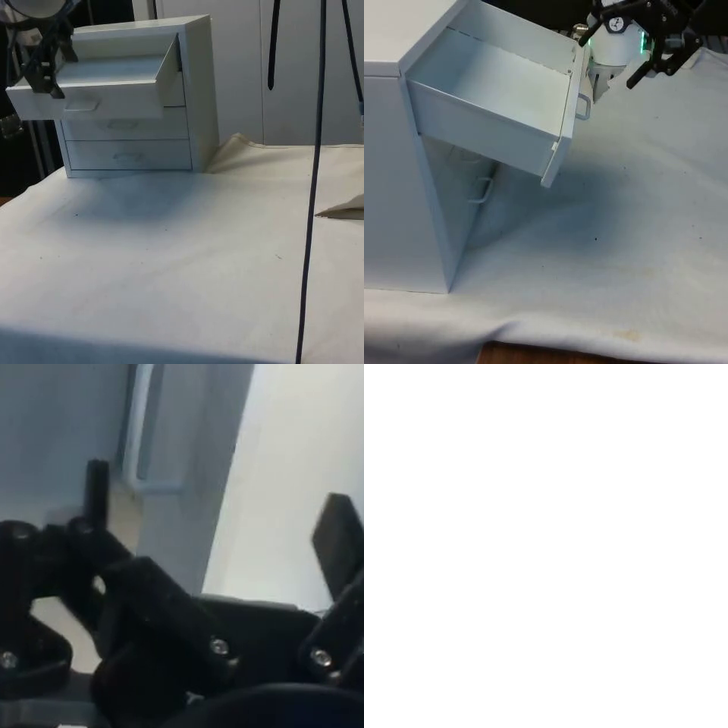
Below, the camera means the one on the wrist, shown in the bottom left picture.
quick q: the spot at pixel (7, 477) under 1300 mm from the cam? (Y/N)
Y
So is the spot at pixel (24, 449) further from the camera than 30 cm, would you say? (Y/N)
Y
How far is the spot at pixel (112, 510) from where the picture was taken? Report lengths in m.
0.651
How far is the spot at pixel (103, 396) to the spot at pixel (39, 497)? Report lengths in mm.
96
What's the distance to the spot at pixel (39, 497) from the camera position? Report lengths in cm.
58.2
